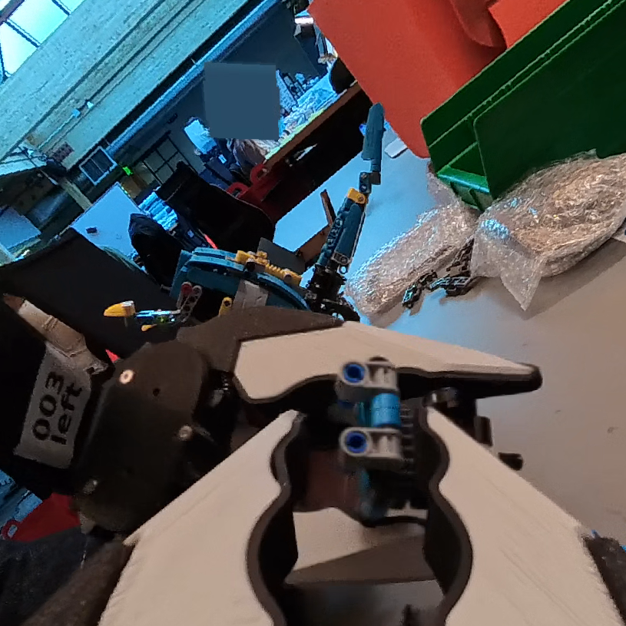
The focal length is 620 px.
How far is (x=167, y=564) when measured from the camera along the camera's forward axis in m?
0.085

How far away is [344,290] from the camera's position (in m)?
0.717

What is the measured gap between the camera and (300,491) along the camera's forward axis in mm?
123

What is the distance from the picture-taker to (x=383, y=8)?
30.63 inches

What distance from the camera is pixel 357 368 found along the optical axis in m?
0.148
